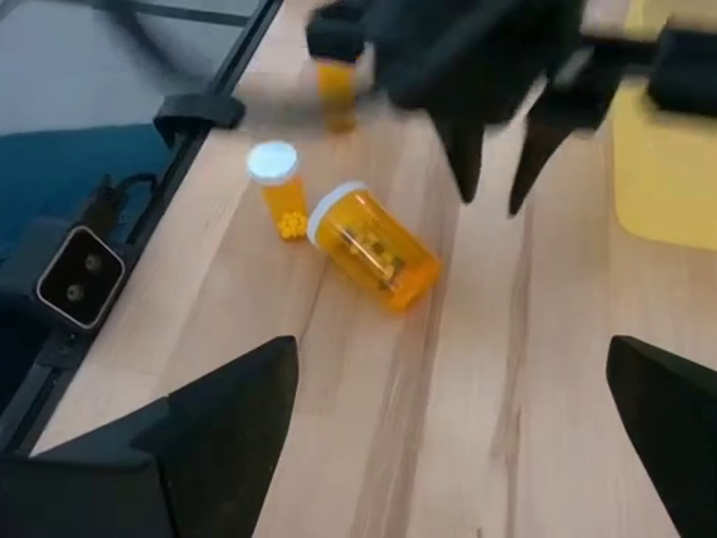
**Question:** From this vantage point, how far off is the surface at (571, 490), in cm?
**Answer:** ~21.7cm

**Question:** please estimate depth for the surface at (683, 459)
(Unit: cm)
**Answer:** ~7.6cm

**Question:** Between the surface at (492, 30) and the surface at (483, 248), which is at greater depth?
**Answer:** The surface at (483, 248)

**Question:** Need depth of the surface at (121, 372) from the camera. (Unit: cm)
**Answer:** ~26.7cm

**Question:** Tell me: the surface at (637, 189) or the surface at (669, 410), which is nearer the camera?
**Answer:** The surface at (669, 410)

